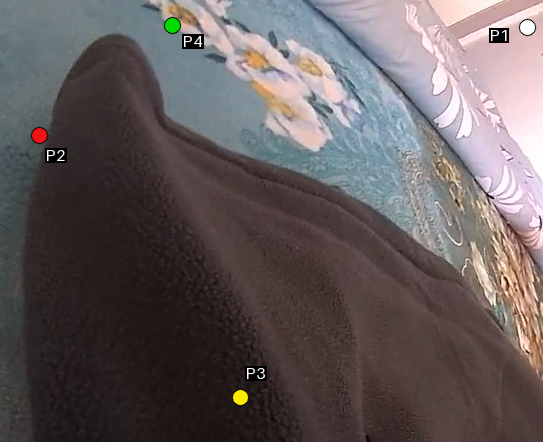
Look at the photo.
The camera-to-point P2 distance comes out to 15.8 centimetres.
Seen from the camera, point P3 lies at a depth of 8.4 centimetres.
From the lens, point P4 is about 26.1 centimetres away.
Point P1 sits 291.0 centimetres from the camera.
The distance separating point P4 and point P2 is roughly 13.8 centimetres.
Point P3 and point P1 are 382.1 centimetres apart.
